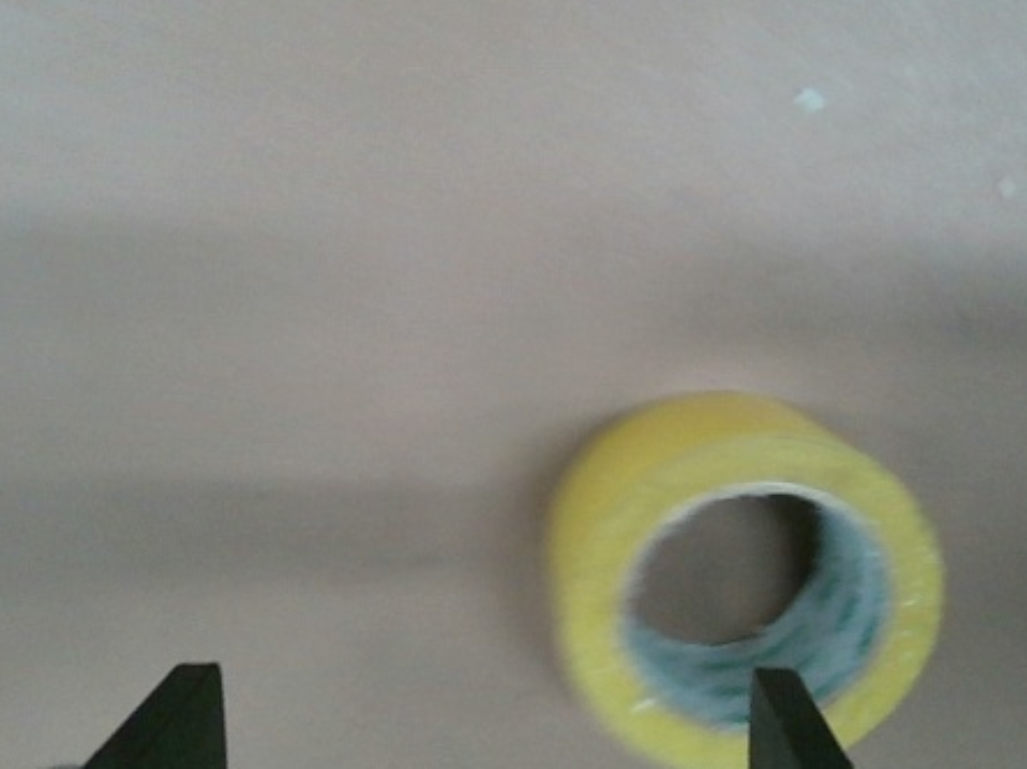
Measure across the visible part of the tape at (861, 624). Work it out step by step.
Physical size ≈ 10.7 cm
Opposite edges: (556, 633), (923, 522)
Apparent size = √((923 - 556)² + (633 - 522)²) = 383 px
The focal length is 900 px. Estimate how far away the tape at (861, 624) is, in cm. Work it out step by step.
Depth = focal length · physical size / apparent size = 900 · 10.7 / 383 = 25.1 cm
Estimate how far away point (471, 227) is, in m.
0.268
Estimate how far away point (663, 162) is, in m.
0.269
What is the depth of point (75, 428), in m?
0.272
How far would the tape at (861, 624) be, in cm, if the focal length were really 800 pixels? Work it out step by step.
Depth = focal length · physical size / apparent size = 800 · 10.7 / 383 = 22.3 cm
